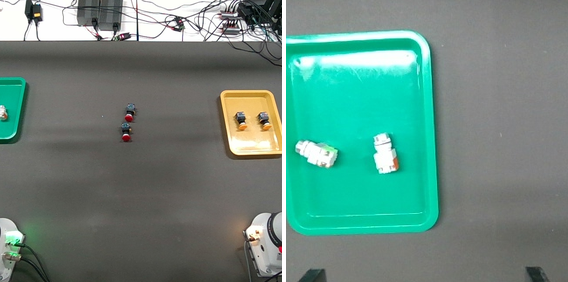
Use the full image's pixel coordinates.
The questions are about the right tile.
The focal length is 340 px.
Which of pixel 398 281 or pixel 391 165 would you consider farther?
pixel 398 281

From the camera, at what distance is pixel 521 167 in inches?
22.78

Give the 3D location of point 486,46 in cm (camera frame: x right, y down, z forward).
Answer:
(9.8, -15.4, 56.1)

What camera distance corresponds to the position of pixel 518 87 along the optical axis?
1.850 ft

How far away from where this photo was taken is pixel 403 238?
0.613 m

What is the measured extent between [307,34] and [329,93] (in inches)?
4.01

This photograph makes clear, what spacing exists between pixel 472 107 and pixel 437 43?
0.391ft

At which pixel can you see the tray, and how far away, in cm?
(358,197), 61.0 cm

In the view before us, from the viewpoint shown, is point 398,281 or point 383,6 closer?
point 383,6

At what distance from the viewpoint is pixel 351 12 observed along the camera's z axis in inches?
22.59

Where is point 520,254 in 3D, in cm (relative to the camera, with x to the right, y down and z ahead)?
(17.1, 20.8, 59.7)

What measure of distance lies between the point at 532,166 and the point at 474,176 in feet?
0.339

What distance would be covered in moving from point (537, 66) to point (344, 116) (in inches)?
13.28

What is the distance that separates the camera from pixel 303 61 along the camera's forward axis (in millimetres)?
589

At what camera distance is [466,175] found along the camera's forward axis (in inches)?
23.19

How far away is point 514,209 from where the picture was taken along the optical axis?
0.589m

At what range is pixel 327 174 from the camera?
610mm
